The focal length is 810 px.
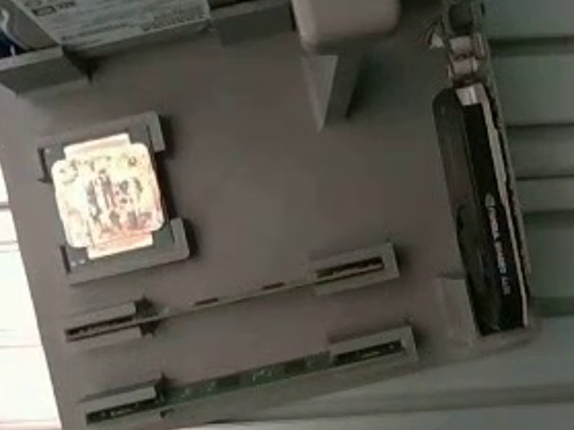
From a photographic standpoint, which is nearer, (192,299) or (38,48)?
(38,48)

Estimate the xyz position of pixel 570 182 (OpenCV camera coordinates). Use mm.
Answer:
(130, -15, 367)

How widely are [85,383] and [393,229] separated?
6.02 inches

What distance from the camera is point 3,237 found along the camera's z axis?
0.371 metres

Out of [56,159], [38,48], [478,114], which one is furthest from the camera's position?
[56,159]

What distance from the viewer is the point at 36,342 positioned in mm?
369

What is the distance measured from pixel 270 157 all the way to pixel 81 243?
90mm

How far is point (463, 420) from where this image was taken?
36.0 cm

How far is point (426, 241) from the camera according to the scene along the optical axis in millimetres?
356

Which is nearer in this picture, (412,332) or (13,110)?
(412,332)

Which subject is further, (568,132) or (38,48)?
(568,132)

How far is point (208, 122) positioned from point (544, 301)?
17.1 centimetres

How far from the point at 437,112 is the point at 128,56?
0.140 m

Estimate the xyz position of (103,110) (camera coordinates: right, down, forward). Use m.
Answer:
(-0.081, -0.046, 0.366)

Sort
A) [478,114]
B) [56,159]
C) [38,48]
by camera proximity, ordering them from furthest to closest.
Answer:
1. [56,159]
2. [38,48]
3. [478,114]

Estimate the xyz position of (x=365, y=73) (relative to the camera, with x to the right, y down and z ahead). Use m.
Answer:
(0.035, -0.063, 0.363)

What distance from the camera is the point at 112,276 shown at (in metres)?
0.359

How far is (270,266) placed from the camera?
14.14 inches

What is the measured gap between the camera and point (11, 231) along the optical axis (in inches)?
14.59

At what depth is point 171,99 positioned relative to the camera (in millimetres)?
365

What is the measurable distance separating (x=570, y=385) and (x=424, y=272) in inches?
3.39

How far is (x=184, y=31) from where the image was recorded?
0.353 m

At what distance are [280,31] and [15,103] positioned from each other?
0.402 feet
